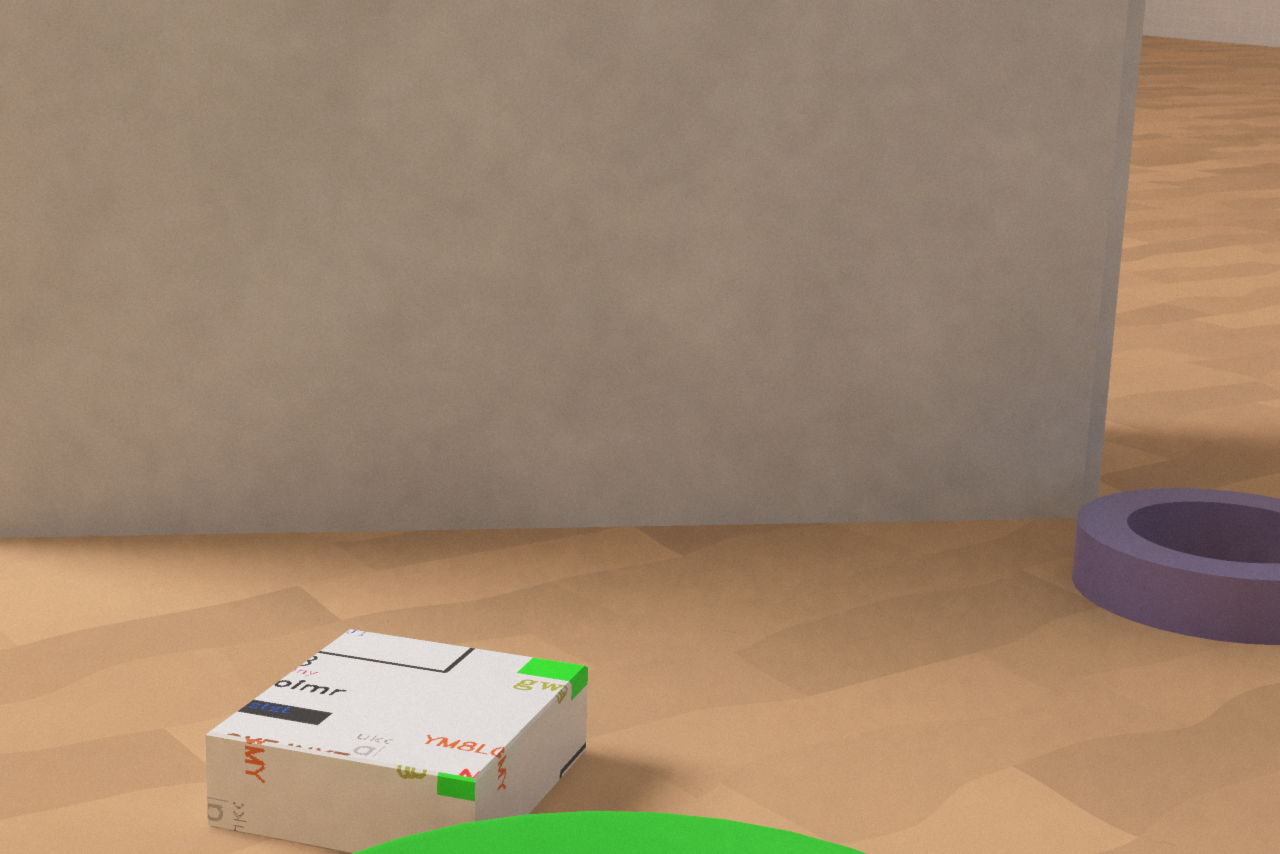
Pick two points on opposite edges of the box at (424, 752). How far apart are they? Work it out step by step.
True size ≈ 9.8 cm
Edges: (223, 721), (563, 774)
Apparent size = √((563 − 223)² + (774 − 721)²) = 344 px
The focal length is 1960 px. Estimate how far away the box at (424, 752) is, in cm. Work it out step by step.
Distance from the camera = focal length × true size ÷ apparent size = 1960 × 9.8 ÷ 344 = 55.8 cm
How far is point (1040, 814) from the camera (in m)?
0.555
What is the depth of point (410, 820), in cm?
51.0
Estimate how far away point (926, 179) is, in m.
0.784
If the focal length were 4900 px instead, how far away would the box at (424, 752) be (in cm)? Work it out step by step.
Distance from the camera = focal length × true size ÷ apparent size = 4900 × 9.8 ÷ 344 = 139.6 cm
